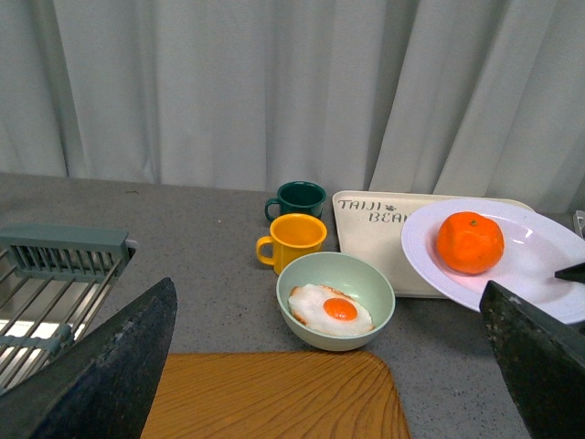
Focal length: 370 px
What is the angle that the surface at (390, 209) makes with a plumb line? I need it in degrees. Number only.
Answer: 87
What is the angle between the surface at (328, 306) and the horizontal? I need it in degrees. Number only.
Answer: 5
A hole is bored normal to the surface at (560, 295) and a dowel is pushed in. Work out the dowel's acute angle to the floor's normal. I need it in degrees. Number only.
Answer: 32
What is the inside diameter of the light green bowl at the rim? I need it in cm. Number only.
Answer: 13
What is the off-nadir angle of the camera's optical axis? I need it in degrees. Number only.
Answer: 57
